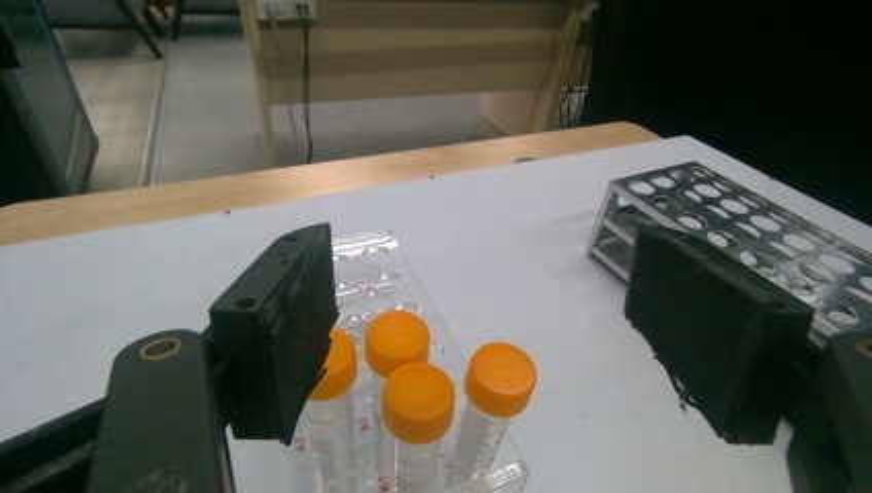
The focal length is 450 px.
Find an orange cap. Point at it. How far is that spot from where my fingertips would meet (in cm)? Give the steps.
Where the fingertips would meet: at (475, 254), depth ≈ 11.2 cm
Orange cap: at (418, 387), depth ≈ 12.9 cm
Ahead = object depth - fingertip depth = 12.9 - 11.2 = 1.7 cm
Right of the fingertips ≈ -1.5 cm
Down from the fingertips ≈ 3.9 cm
Distance = √(ahead² + right² + down²) = √(1.7² + (-1.5)² + 3.9²) = 4.5 cm
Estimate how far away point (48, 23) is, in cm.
144.9
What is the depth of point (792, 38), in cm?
93.2
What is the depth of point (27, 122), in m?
1.113
